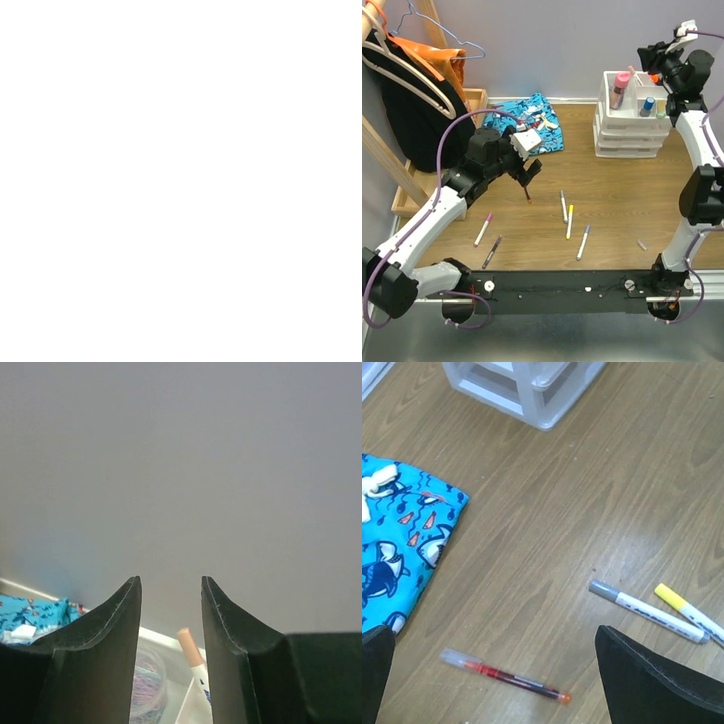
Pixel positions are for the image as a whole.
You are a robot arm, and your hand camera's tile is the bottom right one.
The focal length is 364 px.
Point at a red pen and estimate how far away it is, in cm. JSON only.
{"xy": [506, 677], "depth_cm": 36.8}
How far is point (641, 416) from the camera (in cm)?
42.8
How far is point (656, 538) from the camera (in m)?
0.384
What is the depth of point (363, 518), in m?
0.410
